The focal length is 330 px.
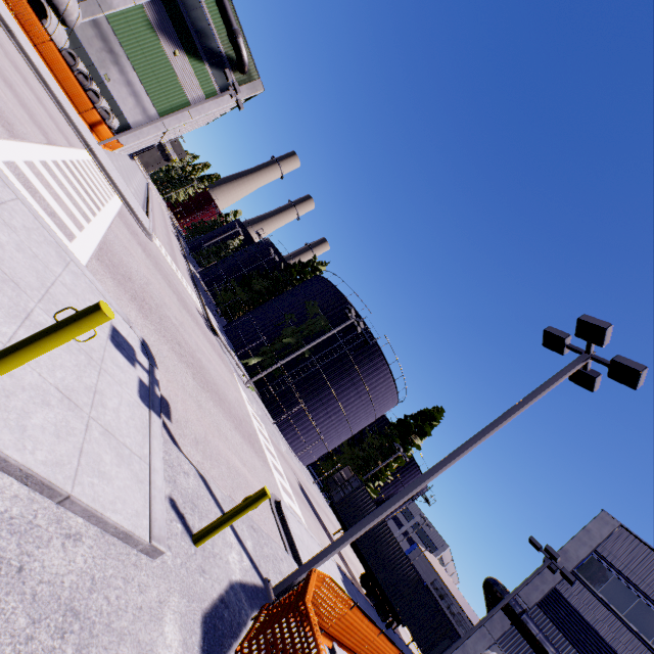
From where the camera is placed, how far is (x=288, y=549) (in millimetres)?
10508

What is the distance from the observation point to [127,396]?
5520mm

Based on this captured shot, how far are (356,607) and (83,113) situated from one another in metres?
28.3

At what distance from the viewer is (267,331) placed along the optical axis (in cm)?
3225

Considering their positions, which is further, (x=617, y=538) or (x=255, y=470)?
(x=617, y=538)

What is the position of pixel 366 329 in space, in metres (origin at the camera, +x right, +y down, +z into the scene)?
(3.85, 0.25, 32.00)

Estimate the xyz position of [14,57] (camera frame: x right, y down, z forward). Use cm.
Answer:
(-1294, -1116, 1355)

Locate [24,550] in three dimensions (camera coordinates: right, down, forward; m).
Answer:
(-2.49, 1.83, 2.68)

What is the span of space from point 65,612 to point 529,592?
24121mm

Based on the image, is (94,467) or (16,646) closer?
(16,646)

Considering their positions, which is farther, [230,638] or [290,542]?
[290,542]

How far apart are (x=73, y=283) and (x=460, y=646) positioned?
80.1 feet

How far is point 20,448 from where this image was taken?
3012 mm

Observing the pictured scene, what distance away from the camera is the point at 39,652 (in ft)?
7.82

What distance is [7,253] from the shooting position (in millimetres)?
4566

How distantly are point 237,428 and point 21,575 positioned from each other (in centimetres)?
1165

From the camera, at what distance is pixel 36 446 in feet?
10.5

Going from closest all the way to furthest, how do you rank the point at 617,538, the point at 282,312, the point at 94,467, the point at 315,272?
1. the point at 94,467
2. the point at 617,538
3. the point at 282,312
4. the point at 315,272

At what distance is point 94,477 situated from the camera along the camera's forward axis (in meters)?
3.70

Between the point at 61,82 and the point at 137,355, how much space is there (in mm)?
22447

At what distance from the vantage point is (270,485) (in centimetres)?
1362

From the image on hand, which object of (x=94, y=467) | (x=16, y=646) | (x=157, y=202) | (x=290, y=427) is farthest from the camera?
(x=157, y=202)

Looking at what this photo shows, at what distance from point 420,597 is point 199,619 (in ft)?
77.6
